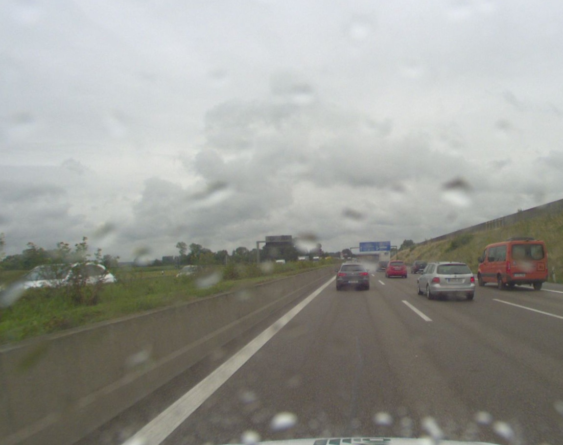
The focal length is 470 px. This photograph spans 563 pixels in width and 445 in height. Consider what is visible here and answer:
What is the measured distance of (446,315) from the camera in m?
12.3

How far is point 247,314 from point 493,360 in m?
6.07

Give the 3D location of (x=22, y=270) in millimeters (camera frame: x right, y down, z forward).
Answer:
(-4012, 783, 8138)

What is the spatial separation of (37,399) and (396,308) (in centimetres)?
1188

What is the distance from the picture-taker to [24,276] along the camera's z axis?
7.54m

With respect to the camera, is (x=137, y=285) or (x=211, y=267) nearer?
(x=137, y=285)

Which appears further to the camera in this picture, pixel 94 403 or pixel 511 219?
pixel 511 219

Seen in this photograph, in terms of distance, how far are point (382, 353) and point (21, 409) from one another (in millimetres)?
5105

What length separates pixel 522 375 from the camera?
5.61 metres

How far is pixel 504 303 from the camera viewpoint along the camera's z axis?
48.5 feet

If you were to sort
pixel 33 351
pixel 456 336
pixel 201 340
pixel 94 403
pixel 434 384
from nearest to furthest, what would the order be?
pixel 33 351 → pixel 94 403 → pixel 434 384 → pixel 201 340 → pixel 456 336

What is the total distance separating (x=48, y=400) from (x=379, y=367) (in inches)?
162

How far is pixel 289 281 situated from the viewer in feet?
61.0

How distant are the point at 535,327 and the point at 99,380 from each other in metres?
8.83

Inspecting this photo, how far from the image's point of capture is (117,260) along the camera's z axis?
8873mm

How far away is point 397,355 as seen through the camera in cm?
729

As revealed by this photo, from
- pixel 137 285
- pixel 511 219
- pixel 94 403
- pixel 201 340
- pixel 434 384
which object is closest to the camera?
pixel 94 403

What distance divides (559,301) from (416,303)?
195 inches

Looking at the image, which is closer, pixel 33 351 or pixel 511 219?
pixel 33 351

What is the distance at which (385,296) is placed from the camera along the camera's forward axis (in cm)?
1922

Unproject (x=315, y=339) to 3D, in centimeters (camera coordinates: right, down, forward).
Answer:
(70, 222, 900)

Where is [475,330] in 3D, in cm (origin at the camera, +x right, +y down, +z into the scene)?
(412, 225, 944)

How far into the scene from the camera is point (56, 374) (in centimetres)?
421
